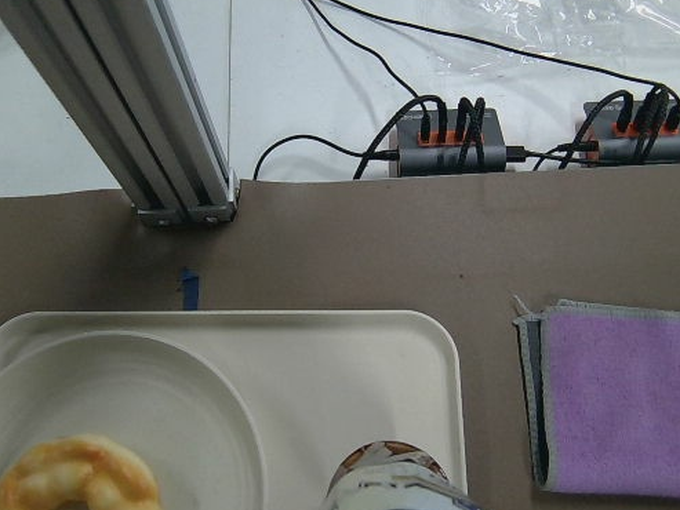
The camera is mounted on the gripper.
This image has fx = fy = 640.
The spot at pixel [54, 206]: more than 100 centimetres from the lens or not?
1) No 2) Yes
1
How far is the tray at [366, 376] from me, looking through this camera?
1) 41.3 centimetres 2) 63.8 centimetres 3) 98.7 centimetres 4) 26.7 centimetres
1
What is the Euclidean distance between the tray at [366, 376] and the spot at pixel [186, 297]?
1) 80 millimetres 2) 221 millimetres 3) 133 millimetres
3
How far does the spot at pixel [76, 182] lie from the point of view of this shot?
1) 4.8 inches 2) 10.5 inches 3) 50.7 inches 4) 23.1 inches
4
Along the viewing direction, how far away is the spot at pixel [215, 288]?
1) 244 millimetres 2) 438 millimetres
2
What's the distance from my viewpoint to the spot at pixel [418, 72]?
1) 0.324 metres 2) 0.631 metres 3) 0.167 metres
2
